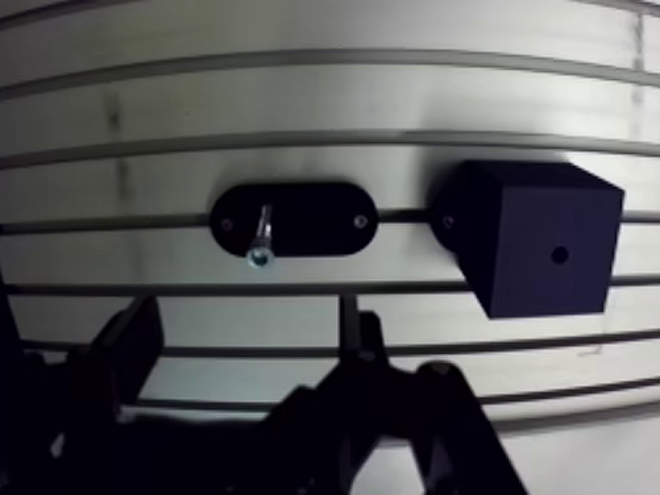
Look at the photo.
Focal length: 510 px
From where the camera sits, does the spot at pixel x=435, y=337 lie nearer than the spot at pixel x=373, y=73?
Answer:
no
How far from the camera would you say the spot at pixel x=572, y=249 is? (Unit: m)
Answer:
0.250
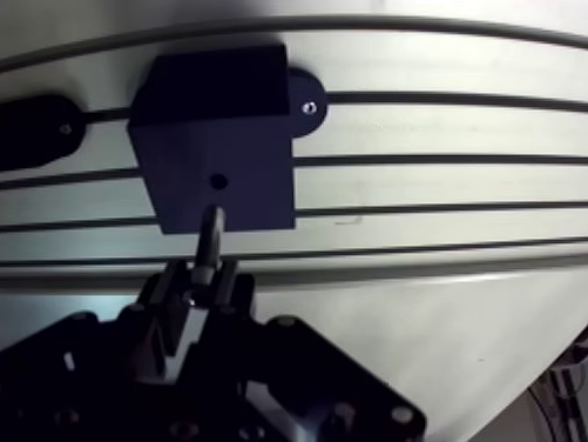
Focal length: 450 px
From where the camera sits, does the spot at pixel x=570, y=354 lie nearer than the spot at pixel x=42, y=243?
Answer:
no
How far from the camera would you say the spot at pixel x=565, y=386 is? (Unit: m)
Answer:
2.060
